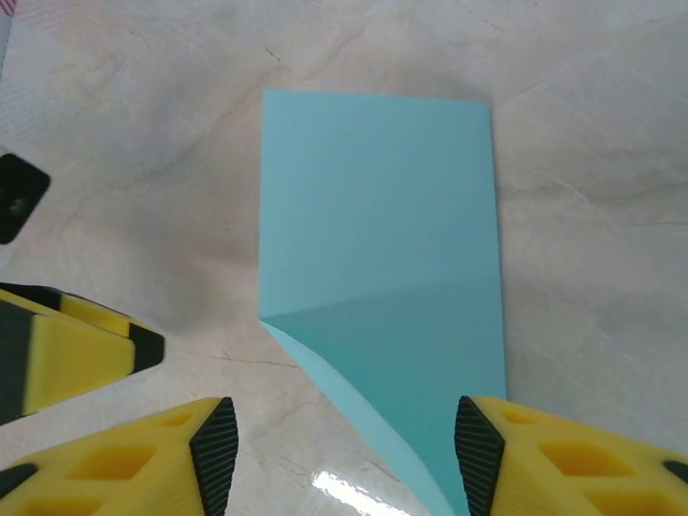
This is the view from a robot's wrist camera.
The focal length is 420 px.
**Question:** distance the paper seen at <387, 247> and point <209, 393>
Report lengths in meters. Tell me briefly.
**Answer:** distance from the paper seen at <387, 247> to point <209, 393> is roughly 0.166 metres

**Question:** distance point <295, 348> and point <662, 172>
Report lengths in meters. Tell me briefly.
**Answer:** distance from point <295, 348> to point <662, 172> is roughly 0.142 metres

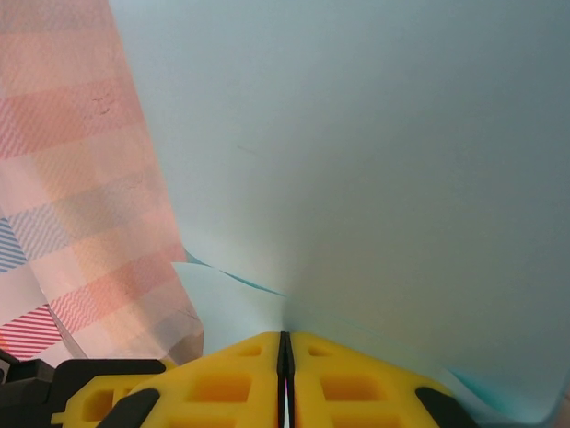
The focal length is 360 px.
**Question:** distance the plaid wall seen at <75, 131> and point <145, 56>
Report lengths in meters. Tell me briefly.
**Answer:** distance from the plaid wall seen at <75, 131> to point <145, 56> is roughly 0.088 metres

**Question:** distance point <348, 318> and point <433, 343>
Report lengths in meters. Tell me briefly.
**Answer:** distance from point <348, 318> to point <433, 343> is roughly 0.018 metres

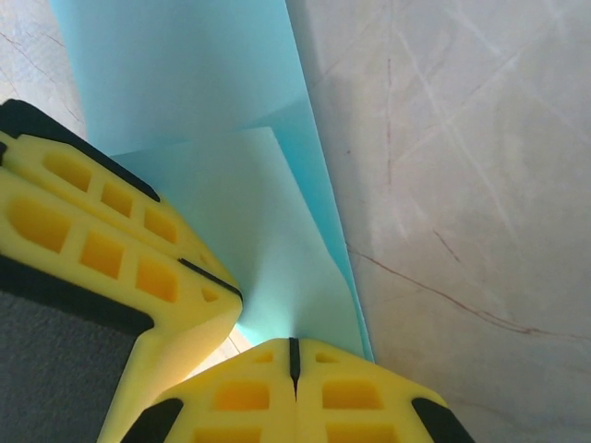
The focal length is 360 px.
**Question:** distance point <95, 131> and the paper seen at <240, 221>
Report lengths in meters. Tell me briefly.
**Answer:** distance from point <95, 131> to the paper seen at <240, 221> is roughly 0.073 metres

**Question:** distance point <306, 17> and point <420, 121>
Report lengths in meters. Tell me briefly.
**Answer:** distance from point <306, 17> to point <420, 121> is roughly 0.031 metres

